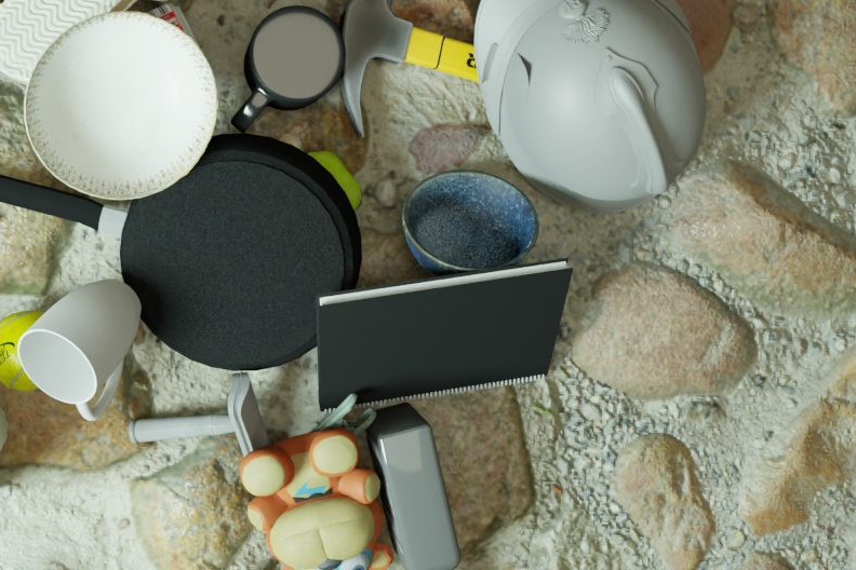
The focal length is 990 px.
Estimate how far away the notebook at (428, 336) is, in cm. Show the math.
Edges: (316, 357), (561, 318)
True size across the line of sight ≈ 20.8 cm
Size in pixels = √((561 - 316)² + (357 - 318)²) = 248 px
Distance from the camera = focal length · true size / size in pixels = 990 · 20.8 / 248 = 83.0 cm
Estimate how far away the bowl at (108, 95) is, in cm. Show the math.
Edges: (23, 106), (218, 106)
True size across the line of sight ≈ 15.2 cm
Size in pixels = 218 - 23 = 195 px
Distance from the camera = focal length · true size / size in pixels = 990 · 15.2 / 195 = 77.2 cm
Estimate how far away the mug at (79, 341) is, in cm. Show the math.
Edges: (122, 281), (50, 397)
True size across the line of sight ≈ 11.0 cm
Size in pixels = √((122 - 50)² + (397 - 281)²) = 137 px
Distance from the camera = focal length · true size / size in pixels = 990 · 11.0 / 137 = 79.5 cm
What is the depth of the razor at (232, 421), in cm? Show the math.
Edges: (130, 439), (252, 387)
True size across the line of sight ≈ 11.2 cm
Size in pixels = √((252 - 130)² + (439 - 387)²) = 133 px
Distance from the camera = focal length · true size / size in pixels = 990 · 11.2 / 133 = 83.4 cm
